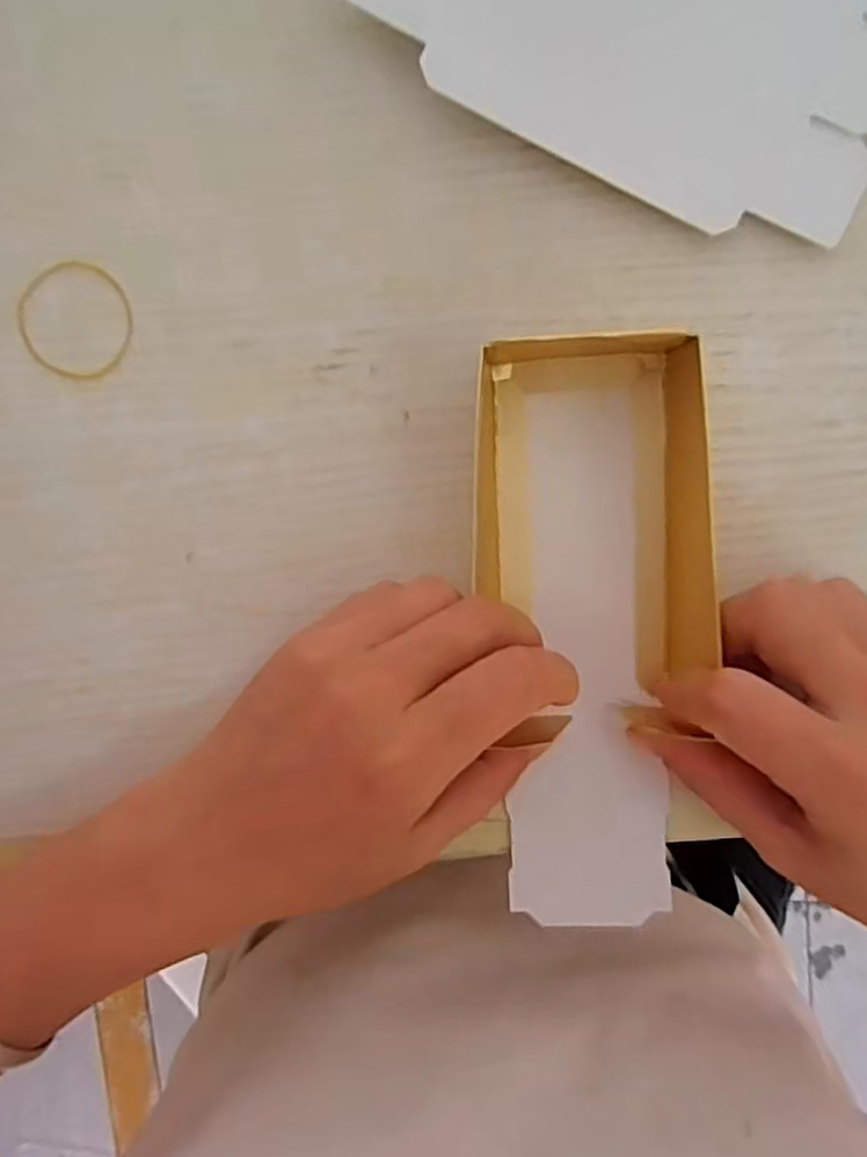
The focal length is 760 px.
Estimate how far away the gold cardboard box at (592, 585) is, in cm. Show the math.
Endpoints: (584, 337), (615, 927)
True size ~ 17.9 cm
Apparent size = sqrt((615 - 584)**2 + (927 - 337)**2) = 591 px
Depth = focal length * true size / apparent size = 760 * 17.9 / 591 = 23.0 cm
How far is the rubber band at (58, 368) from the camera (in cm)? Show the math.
Endpoints: (74, 259), (74, 382)
True size ~ 3.8 cm
Apparent size = 382 - 259 = 123 px
Depth = focal length * true size / apparent size = 760 * 3.8 / 123 = 23.5 cm
